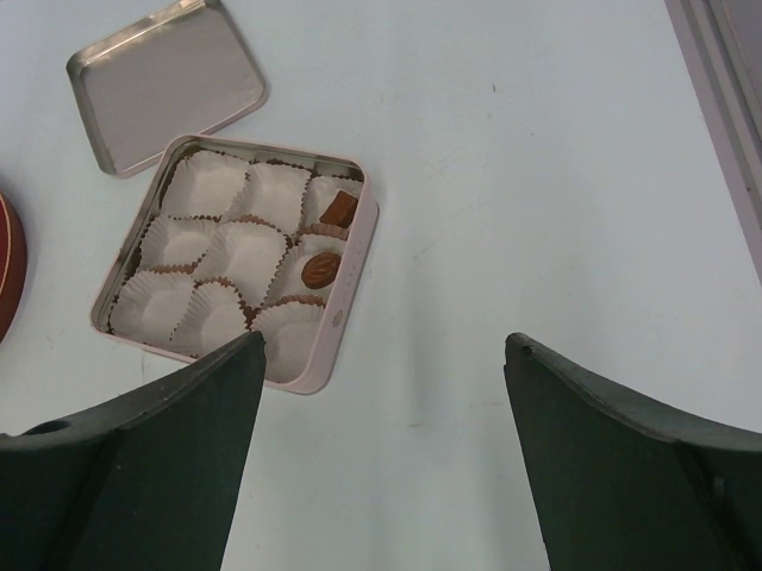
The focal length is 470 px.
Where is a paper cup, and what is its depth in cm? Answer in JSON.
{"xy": [151, 302], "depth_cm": 39.5}
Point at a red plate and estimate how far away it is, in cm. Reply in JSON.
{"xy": [12, 231], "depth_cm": 42.5}
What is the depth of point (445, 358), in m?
0.356
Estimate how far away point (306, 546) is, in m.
0.329
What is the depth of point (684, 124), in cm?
38.8
